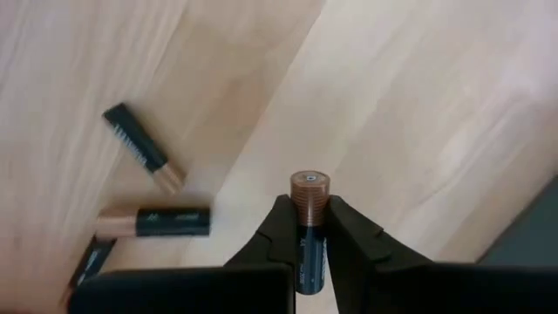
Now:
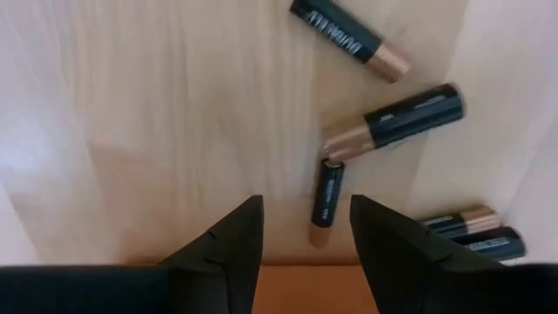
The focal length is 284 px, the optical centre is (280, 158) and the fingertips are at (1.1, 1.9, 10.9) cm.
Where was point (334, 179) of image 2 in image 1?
[98, 250]
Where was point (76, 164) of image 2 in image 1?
out of view
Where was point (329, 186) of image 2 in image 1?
[92, 255]
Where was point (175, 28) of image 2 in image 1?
out of view
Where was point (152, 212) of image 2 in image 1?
out of view
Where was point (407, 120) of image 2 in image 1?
[168, 224]
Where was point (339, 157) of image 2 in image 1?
[107, 234]
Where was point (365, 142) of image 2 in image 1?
[131, 230]
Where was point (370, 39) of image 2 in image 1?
[159, 156]
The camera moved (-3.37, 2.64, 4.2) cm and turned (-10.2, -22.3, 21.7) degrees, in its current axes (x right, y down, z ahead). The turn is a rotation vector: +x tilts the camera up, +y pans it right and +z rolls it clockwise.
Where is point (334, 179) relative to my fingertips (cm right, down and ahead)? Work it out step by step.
Same point in image 1: (98, 250)
Lens distortion: small
Corrected for the turn = (98, 250) rotated by (10.2, 22.3, -21.7) degrees = (260, 221)
Shift in x = 260 - 334 = -74 px
Pixels from centre = 260 - 280 = -20 px
Depth = (focal length * move right - pixels from centre * move ahead) / shift = (284 * (-3.37) - (-20) * 4.2) / (-74) = (-957.08 - (-84)) / (-74) = -873.08 / (-74) = 11.8 cm
Right of the camera = (x - centre x) * depth / focal length = (334 - 280) * 11.8 / 284 = 2.2 cm
Down from the camera = (y - centre y) * depth / focal length = (179 - 158) * 11.8 / 284 = 0.9 cm
From the fingertips = (right, down, depth) - fingertips = (2.2, 0.9, 11.8) - (1.1, 1.9, 10.9) = (1.1, -1.0, 0.9) cm
Between the fingers? maybe
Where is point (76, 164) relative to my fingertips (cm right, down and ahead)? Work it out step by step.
Same point in image 1: out of view, so can't triangulate
Estimated depth ~ 12.6 cm
Right of the camera ~ -9.2 cm
Down from the camera ~ 0.3 cm
From the fingertips = (right, down, depth) - fingertips = (-9.2, 0.3, 12.6) - (1.1, 1.9, 10.9) = (-10.3, -1.6, 1.7) cm
Between the fingers? no
